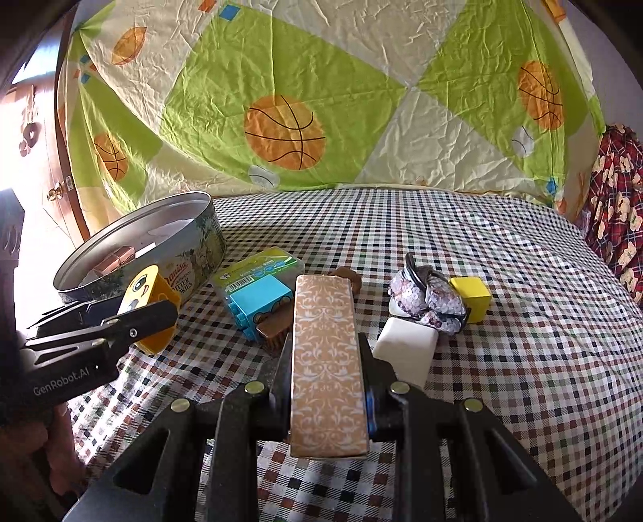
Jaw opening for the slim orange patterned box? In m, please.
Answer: Best guess: 0.024 m.
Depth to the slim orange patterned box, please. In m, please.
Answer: Close to 0.068 m.
